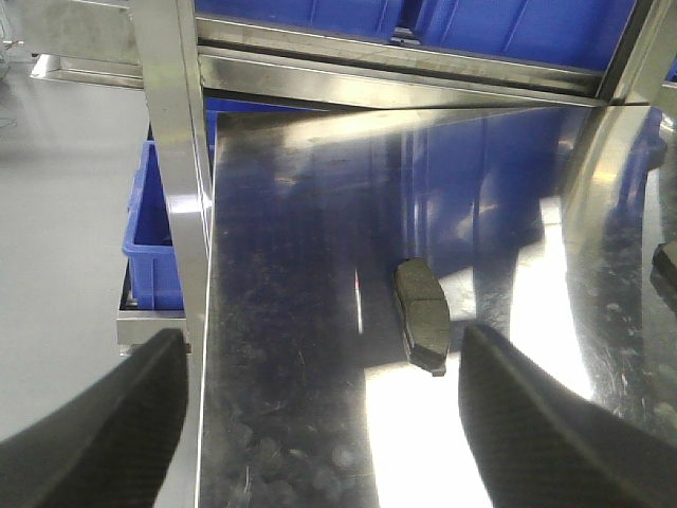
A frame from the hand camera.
Report the depth value at point <79, 382>. Answer: Roughly 116.1 cm from the viewpoint.
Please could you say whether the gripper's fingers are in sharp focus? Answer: No, the gripper's fingers look blurred and out of focus.
What is the depth value of the spot at <274, 402>? Answer: Roughly 34.8 cm from the viewpoint.
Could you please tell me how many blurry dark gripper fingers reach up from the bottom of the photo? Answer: Two blurry dark gripper fingers reach up from the bottom of the photo.
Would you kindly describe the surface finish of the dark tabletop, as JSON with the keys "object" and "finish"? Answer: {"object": "dark tabletop", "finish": "glossy and reflective"}
